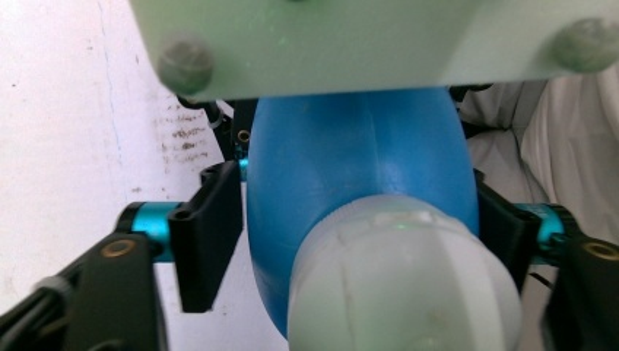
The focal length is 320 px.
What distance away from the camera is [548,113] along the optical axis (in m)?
0.375

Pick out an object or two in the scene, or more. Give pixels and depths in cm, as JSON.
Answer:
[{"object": "cap", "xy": [400, 281], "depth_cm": 5.2}, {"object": "bottle", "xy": [351, 160], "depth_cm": 7.5}]

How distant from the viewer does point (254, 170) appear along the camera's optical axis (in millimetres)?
84

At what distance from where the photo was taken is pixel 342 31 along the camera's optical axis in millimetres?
51

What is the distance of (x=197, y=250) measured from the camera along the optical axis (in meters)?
0.077

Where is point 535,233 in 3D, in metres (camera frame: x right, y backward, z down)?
(0.054, -0.075, 0.014)

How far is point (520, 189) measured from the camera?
409mm

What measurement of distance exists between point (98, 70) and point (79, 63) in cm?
1.6

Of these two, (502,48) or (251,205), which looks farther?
(251,205)

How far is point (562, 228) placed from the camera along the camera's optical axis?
0.258 feet

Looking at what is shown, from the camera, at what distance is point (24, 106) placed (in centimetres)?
26.6

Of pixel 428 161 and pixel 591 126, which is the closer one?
pixel 428 161

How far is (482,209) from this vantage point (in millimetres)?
88

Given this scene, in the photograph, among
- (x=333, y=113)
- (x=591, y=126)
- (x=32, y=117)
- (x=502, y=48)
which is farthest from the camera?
(x=591, y=126)

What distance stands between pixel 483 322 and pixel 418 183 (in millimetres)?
33

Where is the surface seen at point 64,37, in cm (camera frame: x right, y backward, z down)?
(-20.5, -26.3, -11.5)

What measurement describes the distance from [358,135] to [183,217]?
1.87 inches

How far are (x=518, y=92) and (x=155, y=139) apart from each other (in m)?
0.436
